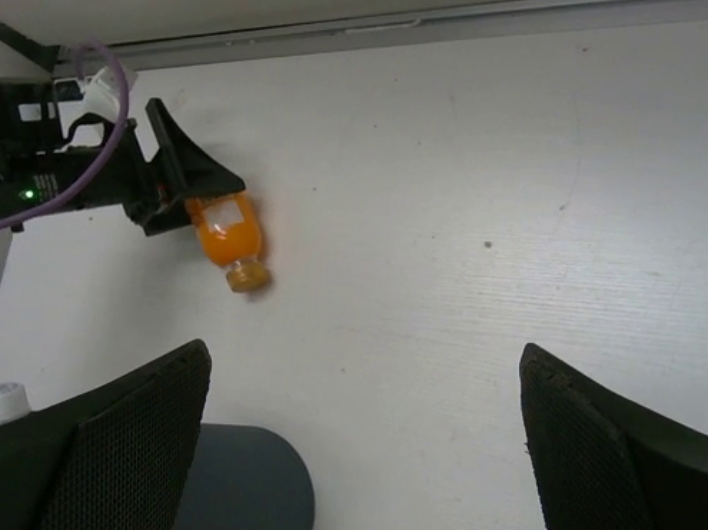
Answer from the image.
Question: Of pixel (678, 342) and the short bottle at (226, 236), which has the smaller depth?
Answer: Pixel (678, 342).

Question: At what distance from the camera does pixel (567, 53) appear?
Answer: 53.3 centimetres.

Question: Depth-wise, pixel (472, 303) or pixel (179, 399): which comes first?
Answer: Pixel (179, 399).

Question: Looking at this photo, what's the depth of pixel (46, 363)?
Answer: 75.9 centimetres.

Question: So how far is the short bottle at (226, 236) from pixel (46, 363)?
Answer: 36.1 centimetres.

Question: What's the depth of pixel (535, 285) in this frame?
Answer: 49.4 centimetres.

